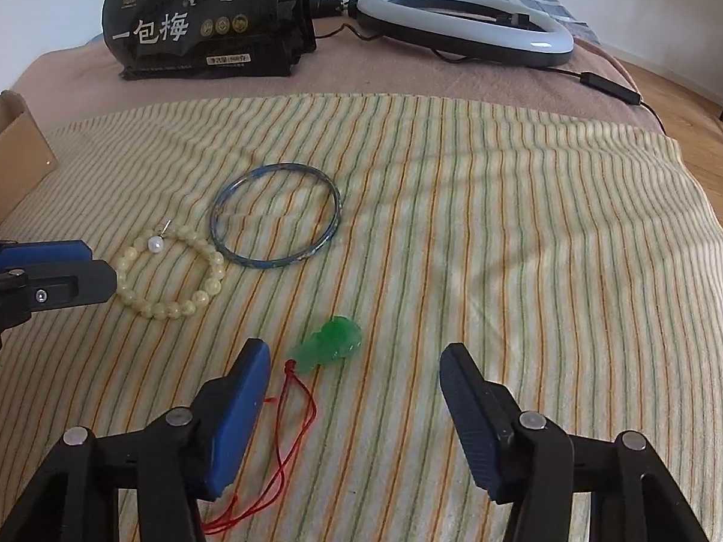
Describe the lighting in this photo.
Soft, fairly even indoor light
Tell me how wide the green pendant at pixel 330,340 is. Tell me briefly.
Around 0.016 metres, I'd say.
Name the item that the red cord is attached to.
The red cord is attached to the green carved pendant.
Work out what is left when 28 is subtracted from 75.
Subtracting 28 from 75 leaves 47.
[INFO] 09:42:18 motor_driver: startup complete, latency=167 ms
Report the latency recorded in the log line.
167 ms
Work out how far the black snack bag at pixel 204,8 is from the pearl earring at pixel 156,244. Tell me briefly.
The distance is about 0.235 metres.
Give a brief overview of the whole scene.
Several pieces of jewellery, including a bangle, a beaded bracelet and a pendant, lie on a striped cloth. Dark gripper fingers with blue pads reach in from the bottom, and a black bag and a white ring-shaped object sit at the back.
